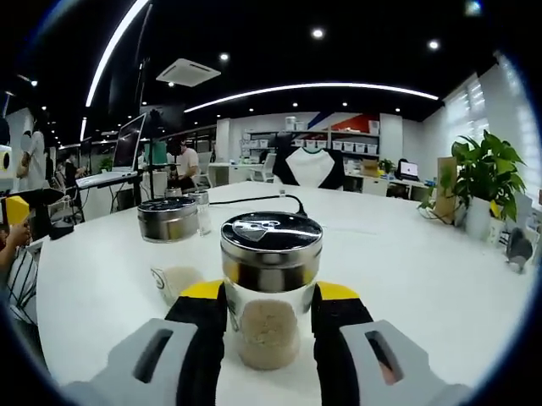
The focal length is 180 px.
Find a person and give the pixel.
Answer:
[17, 262]

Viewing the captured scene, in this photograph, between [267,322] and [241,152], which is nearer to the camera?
[267,322]

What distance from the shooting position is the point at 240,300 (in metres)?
0.08

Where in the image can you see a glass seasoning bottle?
(271,254)

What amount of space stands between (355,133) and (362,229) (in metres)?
4.79

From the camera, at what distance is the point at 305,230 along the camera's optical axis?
0.09 meters

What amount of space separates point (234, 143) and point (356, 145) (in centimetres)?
408.7

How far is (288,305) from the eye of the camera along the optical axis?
0.08 meters

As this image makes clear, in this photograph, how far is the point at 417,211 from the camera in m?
0.56

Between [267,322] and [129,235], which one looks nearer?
[267,322]

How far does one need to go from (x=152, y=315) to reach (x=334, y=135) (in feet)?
17.30

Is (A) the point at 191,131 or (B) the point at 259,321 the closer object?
(B) the point at 259,321

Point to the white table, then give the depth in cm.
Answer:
(406, 271), 21.4 cm

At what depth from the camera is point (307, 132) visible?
4903mm

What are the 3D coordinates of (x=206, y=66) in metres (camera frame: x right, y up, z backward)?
(-1.037, 2.237, -2.160)

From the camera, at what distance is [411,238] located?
0.33 meters

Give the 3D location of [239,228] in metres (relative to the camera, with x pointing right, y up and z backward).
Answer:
(-0.015, -0.013, -0.087)

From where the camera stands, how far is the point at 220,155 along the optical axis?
596.4 centimetres

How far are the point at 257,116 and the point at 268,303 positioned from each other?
6351mm

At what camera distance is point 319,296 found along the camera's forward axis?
8.6 centimetres
